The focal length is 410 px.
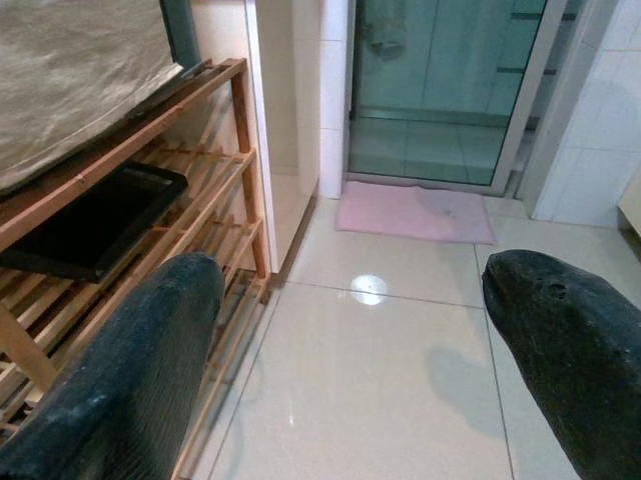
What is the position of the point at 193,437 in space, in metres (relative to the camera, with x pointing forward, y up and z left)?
(0.781, -0.392, 0.249)

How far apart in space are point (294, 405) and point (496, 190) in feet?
3.495

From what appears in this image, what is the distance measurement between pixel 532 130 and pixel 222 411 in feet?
4.219

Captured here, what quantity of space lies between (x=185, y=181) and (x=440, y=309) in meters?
0.717

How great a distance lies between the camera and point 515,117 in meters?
1.303

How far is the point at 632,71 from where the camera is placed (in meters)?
1.033

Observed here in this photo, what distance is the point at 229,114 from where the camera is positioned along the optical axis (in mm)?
802

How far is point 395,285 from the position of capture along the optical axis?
1.123 m

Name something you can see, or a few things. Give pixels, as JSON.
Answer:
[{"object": "black tray", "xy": [91, 221]}]

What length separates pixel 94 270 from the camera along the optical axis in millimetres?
519

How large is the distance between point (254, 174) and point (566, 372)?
0.852 metres

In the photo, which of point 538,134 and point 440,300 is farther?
point 538,134

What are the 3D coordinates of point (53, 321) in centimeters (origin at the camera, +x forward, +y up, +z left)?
(46.0, -9.7, 31.0)

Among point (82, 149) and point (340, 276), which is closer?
point (82, 149)

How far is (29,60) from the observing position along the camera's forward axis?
1.137 ft

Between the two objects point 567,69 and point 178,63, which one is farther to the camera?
point 567,69

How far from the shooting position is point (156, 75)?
20.38 inches

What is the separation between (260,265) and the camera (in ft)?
3.310
